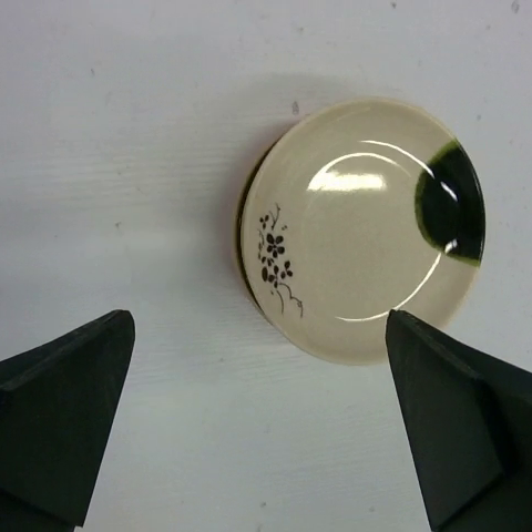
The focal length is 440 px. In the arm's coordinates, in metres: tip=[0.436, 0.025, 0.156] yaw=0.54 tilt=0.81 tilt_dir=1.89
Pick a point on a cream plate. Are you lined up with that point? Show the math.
Cream plate: pixel (362, 218)
Spot straight below the gripper: (219, 274)
Error right in the picture ≈ 0.080 m
Error up in the picture ≈ 0.036 m
Picture right, in the arm's axes = (cos(yaw), sin(yaw)) = (cos(0.54), sin(0.54)) = (0.858, 0.514)
Picture up, in the arm's axes = (-sin(yaw), cos(yaw)) = (-0.514, 0.858)
Move = error right × picture right + error up × picture up = 0.080 × (0.858, 0.514) + 0.036 × (-0.514, 0.858) = (0.050, 0.072) m
New position = tip + move = (0.436, 0.025) + (0.050, 0.072) = (0.486, 0.097) m
Distance to move = √(0.050² + 0.072²) = 0.088 m
Lined up (within 0.02 m)? 0.088 ≥ 0.02, so no
